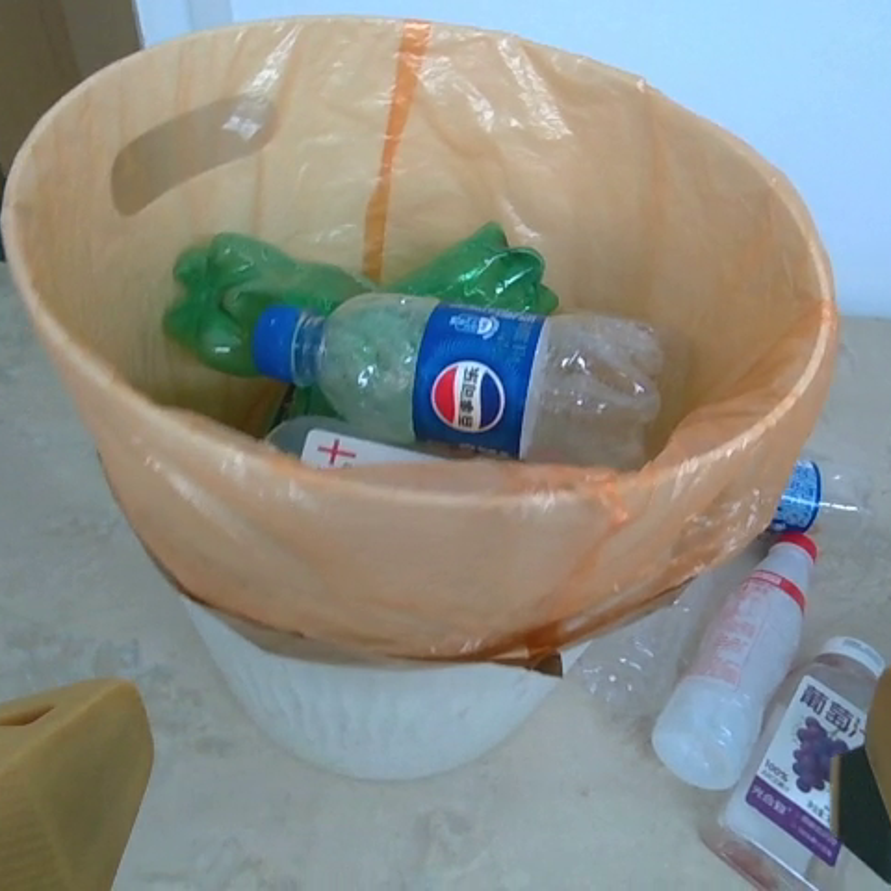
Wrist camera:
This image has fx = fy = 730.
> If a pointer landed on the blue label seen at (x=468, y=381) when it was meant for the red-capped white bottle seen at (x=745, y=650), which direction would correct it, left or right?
Right.
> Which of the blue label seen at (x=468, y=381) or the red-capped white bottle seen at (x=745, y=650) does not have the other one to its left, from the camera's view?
The blue label.
